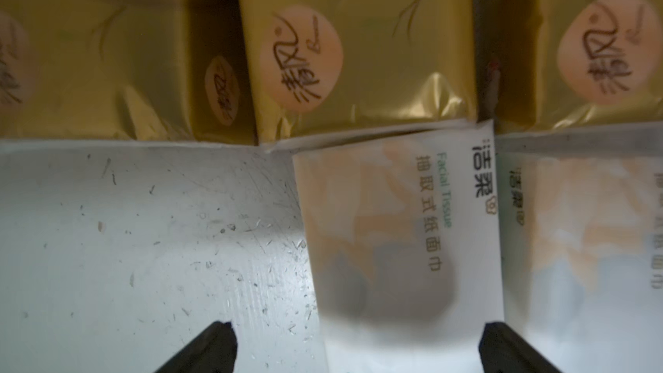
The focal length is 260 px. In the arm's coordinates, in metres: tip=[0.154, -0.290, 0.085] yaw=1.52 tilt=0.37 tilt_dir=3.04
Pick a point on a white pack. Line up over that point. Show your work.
White pack: at (394, 245)
Going straight down, the gripper lands at: (357, 300)
Error right in the image ≈ 0.016 m
Error up in the image ≈ 0.024 m
Image right, in the arm's axes = (cos(yaw), sin(yaw)) = (cos(1.52), sin(1.52)) = (0.051, 0.999)
Image up, in the arm's axes = (-sin(yaw), cos(yaw)) = (-0.999, 0.051)
Move = error right * image right + error up * image up = 0.016 * (0.051, 0.999) + 0.024 * (-0.999, 0.051) = (-0.023, 0.017) m
Target = tip + move = (0.154, -0.290) + (-0.023, 0.017) = (0.131, -0.273) m
Length of the move = sqrt((-0.023)^2 + 0.017^2) = 0.029 m
Lined up before moving (within 0.02 m)? 0.029 >= 0.02, so no
